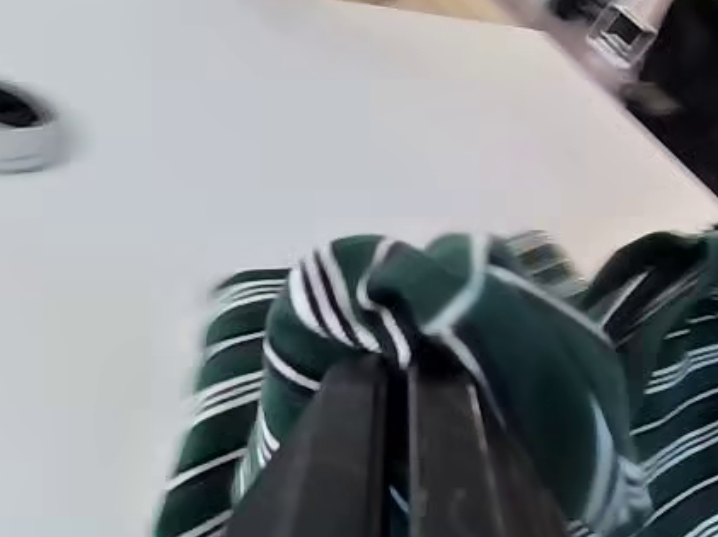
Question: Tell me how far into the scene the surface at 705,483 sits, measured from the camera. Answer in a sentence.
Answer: I'd say 249 millimeters.

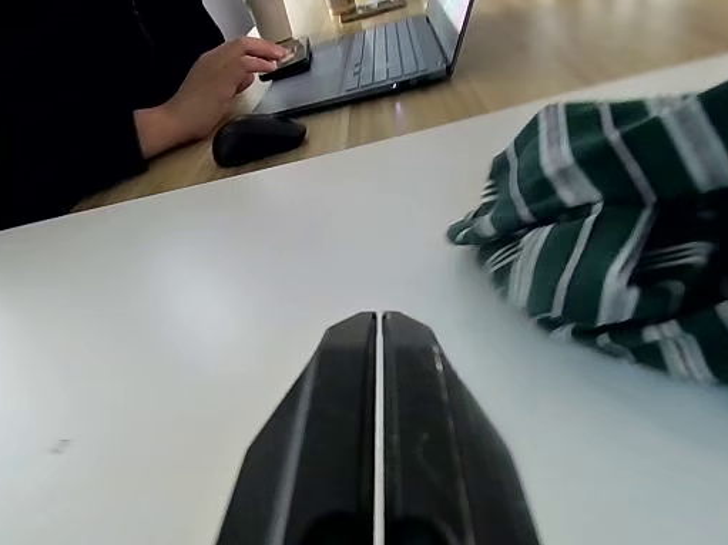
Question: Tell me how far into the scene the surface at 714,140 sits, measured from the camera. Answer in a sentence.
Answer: I'd say 132 millimeters.

